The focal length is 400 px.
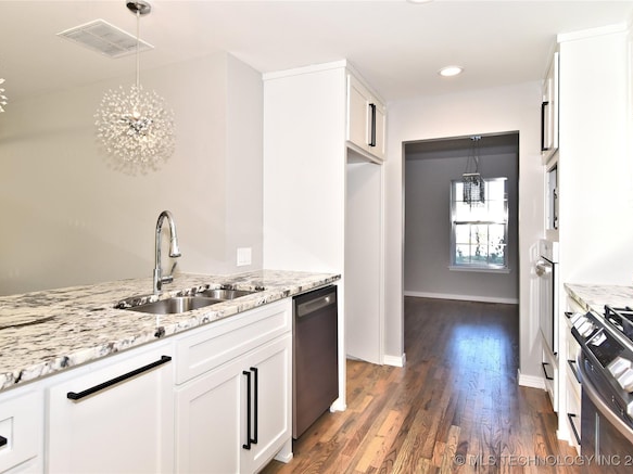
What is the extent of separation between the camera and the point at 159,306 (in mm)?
2035

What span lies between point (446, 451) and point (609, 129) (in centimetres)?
203

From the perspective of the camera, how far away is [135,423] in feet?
4.17

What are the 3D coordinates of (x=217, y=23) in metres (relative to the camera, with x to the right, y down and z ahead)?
(-0.56, -1.20, 2.26)

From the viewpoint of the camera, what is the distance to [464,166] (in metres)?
6.89

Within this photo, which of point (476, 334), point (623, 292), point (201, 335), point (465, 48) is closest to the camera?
point (201, 335)

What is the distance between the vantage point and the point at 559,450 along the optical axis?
7.43ft

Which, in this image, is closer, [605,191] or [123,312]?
[123,312]

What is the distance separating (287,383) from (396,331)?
1.80 m

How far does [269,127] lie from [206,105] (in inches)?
19.8

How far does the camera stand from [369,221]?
12.1ft

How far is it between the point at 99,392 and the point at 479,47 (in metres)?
2.74

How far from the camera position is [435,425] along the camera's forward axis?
8.37 ft

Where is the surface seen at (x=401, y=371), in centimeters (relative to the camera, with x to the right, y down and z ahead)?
(74, 118, 353)

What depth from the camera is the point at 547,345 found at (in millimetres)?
2756

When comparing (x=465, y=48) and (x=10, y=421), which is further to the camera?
(x=465, y=48)

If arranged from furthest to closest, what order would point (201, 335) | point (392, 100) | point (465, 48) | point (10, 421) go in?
point (392, 100), point (465, 48), point (201, 335), point (10, 421)

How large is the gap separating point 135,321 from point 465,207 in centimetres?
647

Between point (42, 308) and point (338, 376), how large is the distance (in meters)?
1.83

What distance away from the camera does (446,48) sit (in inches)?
102

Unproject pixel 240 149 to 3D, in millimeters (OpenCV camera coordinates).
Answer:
(-526, -608, 2780)

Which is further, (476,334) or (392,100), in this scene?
(476,334)

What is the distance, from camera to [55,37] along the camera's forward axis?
244cm
